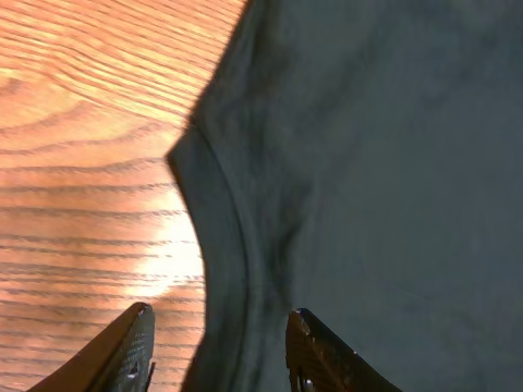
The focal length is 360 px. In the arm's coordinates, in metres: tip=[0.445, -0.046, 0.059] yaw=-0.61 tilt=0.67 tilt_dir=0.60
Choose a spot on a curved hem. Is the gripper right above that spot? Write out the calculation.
Curved hem: at (228, 250)
Spot straight below the gripper: (181, 294)
Gap right in the picture ~ 0.022 m
Gap up in the picture ~ 0.020 m
Picture right, in the arm's axes = (cos(yaw), sin(yaw)) = (cos(-0.61), sin(-0.61)) = (0.820, -0.573)
Picture up, in the arm's axes = (-sin(yaw), cos(yaw)) = (0.573, 0.820)
Move = gap right * picture right + gap up * picture up = 0.022 * (0.820, -0.573) + 0.020 * (0.573, 0.820) = (0.029, 0.004) m
Goal = tip + move = (0.445, -0.046) + (0.029, 0.004) = (0.474, -0.042) m
Distance to move = sqrt(0.029**2 + 0.004**2) = 0.029 m
Lined up (within 0.02 m)? 0.029 >= 0.02, so no
